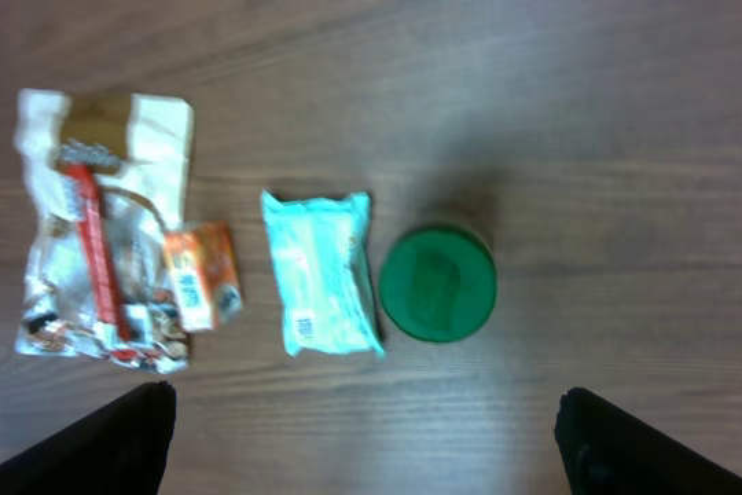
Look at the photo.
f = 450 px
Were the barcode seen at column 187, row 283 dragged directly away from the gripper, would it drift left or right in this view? Left
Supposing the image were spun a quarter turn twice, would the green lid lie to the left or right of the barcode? Left
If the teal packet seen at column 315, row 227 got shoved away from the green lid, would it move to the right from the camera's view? No
